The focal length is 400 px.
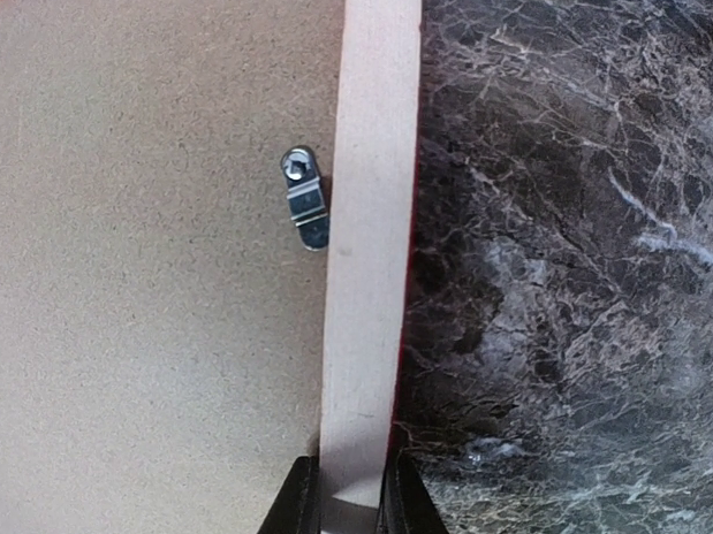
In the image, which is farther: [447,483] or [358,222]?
[447,483]

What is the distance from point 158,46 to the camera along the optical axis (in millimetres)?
87

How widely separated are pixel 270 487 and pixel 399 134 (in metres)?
0.10

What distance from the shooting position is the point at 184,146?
0.09m

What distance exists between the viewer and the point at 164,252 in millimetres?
94

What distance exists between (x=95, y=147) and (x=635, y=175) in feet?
0.48

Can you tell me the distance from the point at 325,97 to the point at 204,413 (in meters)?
0.09

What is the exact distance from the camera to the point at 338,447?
0.08 metres

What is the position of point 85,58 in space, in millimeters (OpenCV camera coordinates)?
(-83, -65, 90)

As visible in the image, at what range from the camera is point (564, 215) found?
87 mm

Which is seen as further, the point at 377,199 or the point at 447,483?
the point at 447,483

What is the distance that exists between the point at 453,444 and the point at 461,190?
0.07 m

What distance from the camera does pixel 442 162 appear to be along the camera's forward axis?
9.1 centimetres

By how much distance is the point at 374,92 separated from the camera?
0.07 m

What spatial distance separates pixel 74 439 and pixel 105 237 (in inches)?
3.17

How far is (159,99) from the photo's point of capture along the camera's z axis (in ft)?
0.29

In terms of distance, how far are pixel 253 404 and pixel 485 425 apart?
0.06 metres

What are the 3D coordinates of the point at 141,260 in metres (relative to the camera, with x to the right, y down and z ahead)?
(-0.058, -0.002, 0.095)

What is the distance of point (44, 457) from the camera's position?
0.12m

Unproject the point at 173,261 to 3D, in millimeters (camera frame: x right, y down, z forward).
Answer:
(-47, -1, 94)
